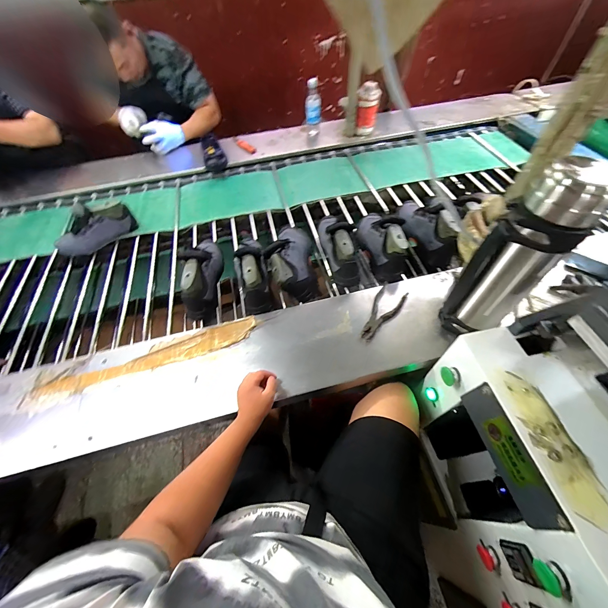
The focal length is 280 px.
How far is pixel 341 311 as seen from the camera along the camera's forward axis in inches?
29.72

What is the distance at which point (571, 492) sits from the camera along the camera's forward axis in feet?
1.27

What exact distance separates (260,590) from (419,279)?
769 mm

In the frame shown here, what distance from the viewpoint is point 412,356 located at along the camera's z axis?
0.67 meters

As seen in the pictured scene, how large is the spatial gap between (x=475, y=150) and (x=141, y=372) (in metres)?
1.68

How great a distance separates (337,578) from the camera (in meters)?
0.33

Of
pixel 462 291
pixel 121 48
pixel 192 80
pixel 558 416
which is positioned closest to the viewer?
pixel 558 416

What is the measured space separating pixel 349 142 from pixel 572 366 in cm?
135.8

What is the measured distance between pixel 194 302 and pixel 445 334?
67.3 cm

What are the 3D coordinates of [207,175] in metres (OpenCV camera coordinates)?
(-0.452, -0.603, 1.307)

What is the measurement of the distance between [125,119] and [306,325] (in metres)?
1.45

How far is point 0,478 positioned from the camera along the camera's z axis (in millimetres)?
578

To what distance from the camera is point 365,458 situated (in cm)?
58.1

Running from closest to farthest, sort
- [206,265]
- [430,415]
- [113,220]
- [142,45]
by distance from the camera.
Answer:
[430,415]
[206,265]
[113,220]
[142,45]

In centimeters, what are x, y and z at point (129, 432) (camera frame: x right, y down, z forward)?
(-37.9, 28.0, 61.2)

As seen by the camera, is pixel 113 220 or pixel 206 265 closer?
pixel 206 265

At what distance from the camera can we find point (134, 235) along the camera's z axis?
43.15 inches

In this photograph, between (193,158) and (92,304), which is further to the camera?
(193,158)

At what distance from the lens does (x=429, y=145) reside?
1.40 metres

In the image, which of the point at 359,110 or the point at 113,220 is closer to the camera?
the point at 113,220

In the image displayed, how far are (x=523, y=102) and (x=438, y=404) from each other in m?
1.87

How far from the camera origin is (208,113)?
1515 millimetres

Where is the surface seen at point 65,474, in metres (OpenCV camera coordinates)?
(-0.994, 0.711, 1.180)
